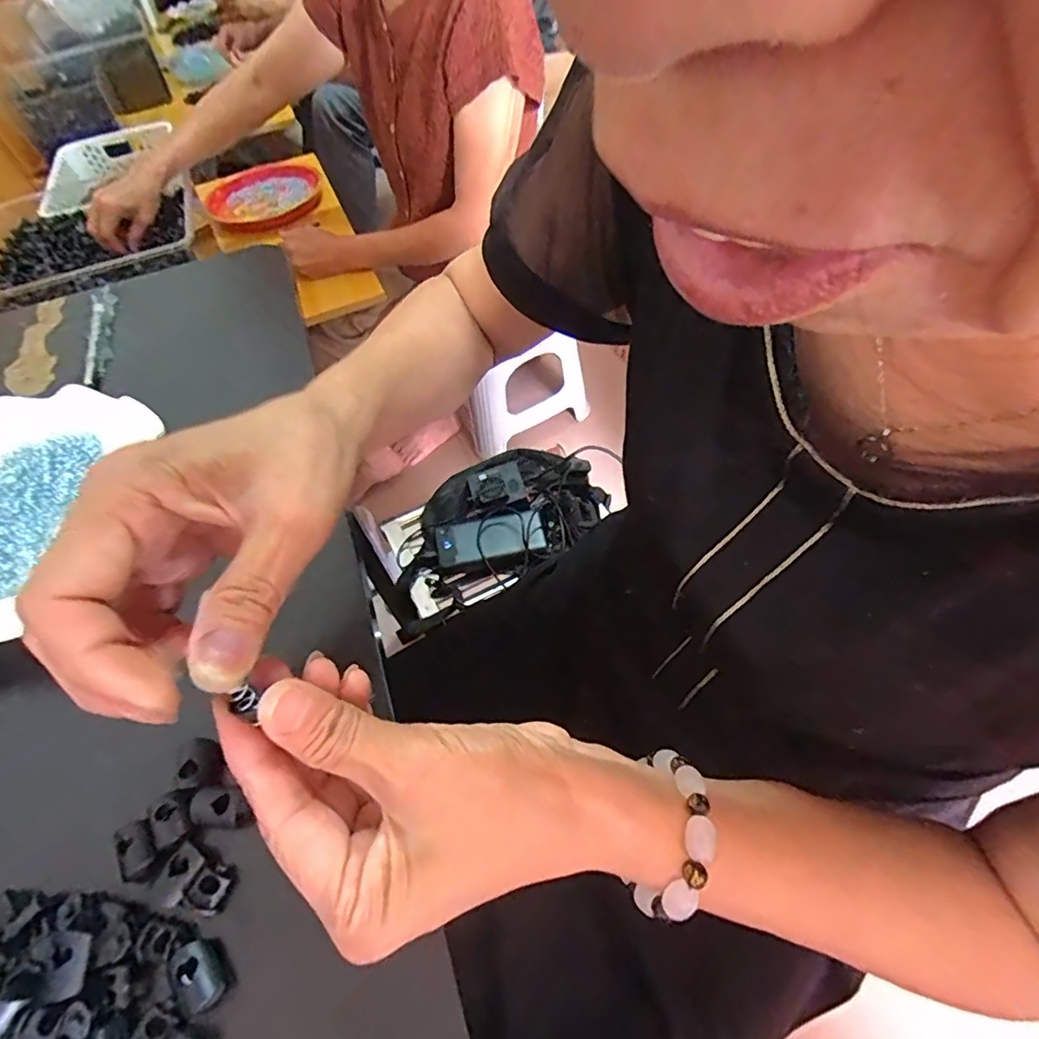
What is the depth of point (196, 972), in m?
0.19
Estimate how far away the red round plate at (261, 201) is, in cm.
106.1
